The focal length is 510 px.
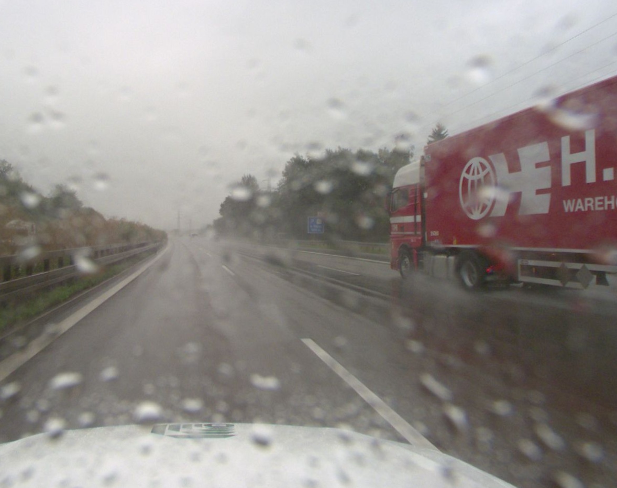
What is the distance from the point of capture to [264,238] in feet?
212

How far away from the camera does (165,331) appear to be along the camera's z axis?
25.6 feet

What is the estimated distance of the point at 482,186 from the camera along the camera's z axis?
13.4 meters

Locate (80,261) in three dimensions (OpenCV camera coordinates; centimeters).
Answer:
(-777, 60, 1602)

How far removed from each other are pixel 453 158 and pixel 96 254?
14.3 m

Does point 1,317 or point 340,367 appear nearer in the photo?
point 340,367

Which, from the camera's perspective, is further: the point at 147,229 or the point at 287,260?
the point at 287,260

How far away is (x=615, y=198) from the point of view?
9.76m

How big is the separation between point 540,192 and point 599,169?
4.93 ft

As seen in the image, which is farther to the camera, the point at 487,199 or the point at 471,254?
the point at 471,254

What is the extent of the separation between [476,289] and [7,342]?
8960 millimetres

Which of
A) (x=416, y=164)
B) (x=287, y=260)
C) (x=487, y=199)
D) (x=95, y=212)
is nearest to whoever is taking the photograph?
(x=487, y=199)

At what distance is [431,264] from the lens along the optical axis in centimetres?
1580

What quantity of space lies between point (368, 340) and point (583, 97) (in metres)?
6.23

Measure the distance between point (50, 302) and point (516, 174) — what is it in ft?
33.3

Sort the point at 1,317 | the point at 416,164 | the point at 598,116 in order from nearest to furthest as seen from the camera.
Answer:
the point at 1,317, the point at 598,116, the point at 416,164

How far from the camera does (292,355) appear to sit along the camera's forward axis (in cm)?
649

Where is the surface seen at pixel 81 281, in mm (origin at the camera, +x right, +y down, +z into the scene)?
(-6210, 1026, 12918)

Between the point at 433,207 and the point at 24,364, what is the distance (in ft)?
40.9

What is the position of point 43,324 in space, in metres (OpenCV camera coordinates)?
(-4.42, 1.35, 7.75)

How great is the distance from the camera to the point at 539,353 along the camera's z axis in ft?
38.5

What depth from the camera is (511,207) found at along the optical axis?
12.4m

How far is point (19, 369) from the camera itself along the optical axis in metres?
5.34
